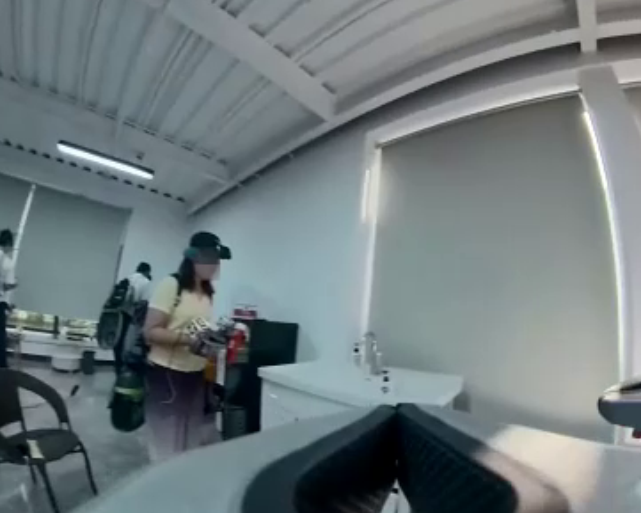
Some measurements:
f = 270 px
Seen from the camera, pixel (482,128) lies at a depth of 1.50 m.
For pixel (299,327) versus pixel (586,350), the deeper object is pixel (299,327).
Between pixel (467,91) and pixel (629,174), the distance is 1.14 m.
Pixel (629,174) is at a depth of 0.70 m.
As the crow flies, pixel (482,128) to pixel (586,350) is 1.53 m.
